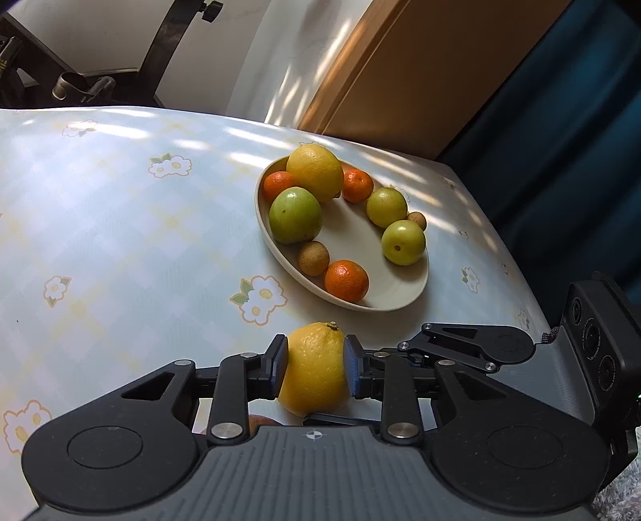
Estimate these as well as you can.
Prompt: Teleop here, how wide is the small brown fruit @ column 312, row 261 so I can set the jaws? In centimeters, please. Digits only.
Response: 2.6

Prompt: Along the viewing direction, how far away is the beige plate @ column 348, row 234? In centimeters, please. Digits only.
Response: 31.2

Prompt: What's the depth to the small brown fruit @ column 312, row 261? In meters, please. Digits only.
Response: 0.241

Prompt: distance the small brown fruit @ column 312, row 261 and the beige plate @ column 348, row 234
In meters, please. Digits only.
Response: 0.085

